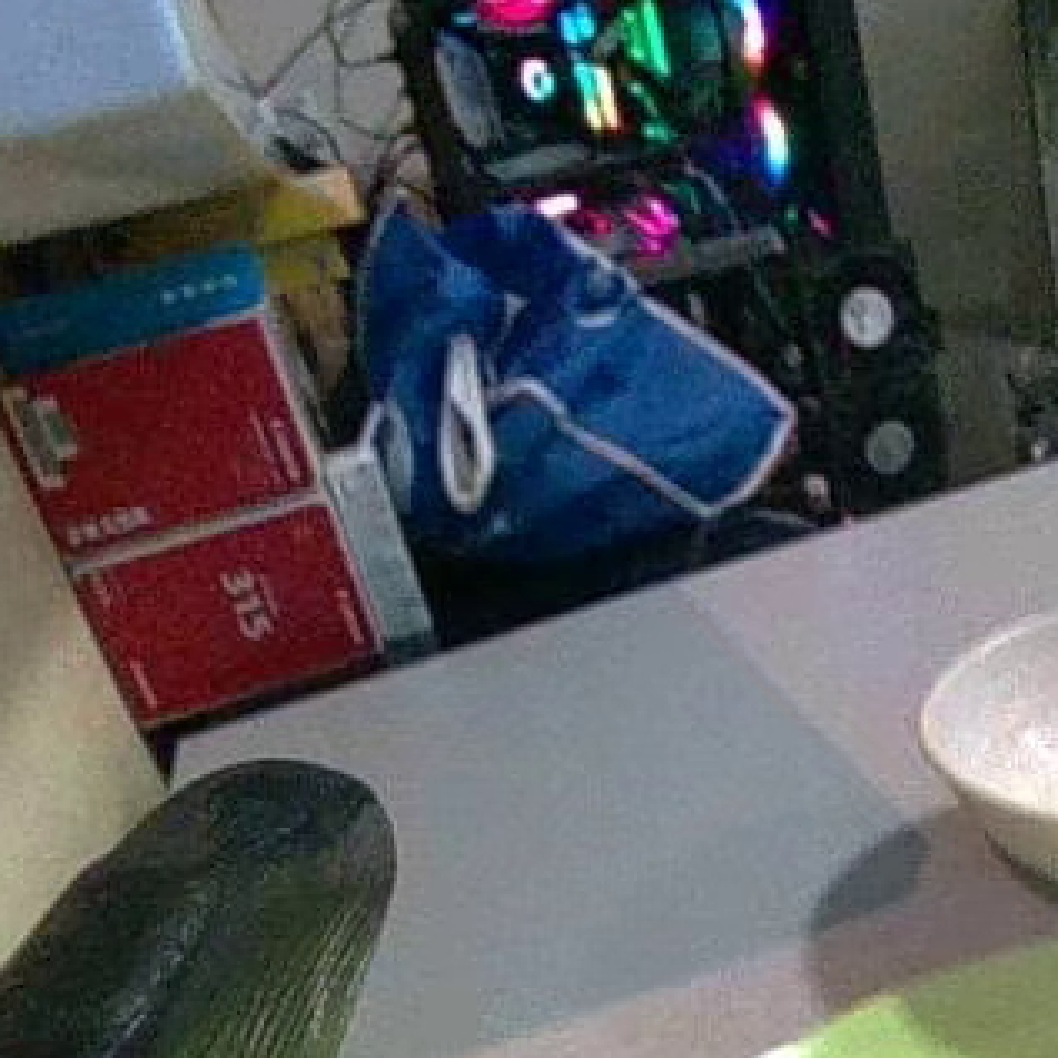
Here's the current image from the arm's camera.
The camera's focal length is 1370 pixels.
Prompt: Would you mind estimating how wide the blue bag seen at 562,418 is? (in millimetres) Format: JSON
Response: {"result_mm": 264}

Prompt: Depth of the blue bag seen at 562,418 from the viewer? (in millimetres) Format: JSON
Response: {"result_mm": 872}

